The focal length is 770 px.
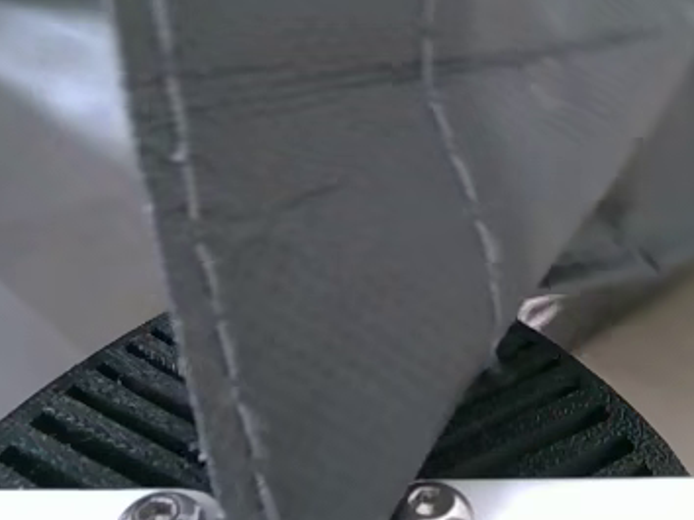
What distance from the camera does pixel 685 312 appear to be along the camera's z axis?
0.363 m

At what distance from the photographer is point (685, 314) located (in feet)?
1.187

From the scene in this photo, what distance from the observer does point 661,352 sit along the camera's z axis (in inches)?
14.01

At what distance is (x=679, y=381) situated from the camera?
343mm
